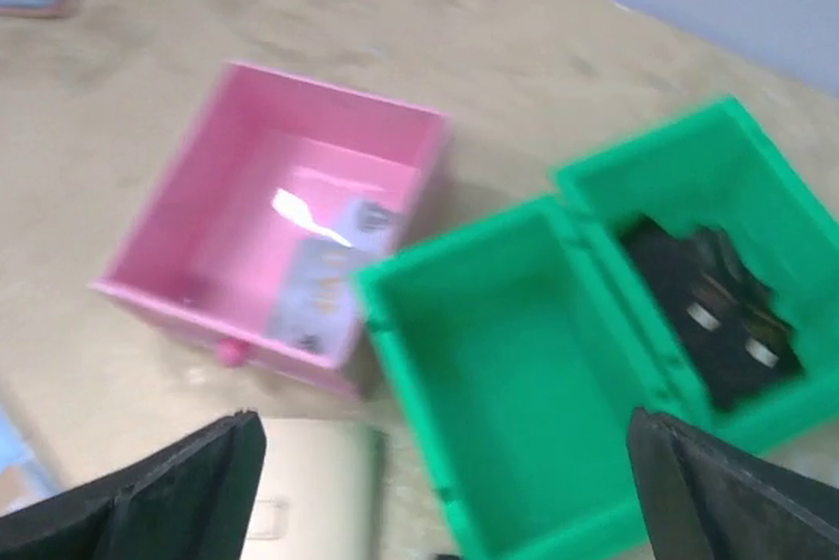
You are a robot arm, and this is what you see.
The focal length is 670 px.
The pink box at x=286, y=201 sits on which side of the fingers, left or right?
Left, I think.
How far does the arm still need to advance before the fingertips are even with the pink box at x=286, y=201?
I'd say 29.4cm.
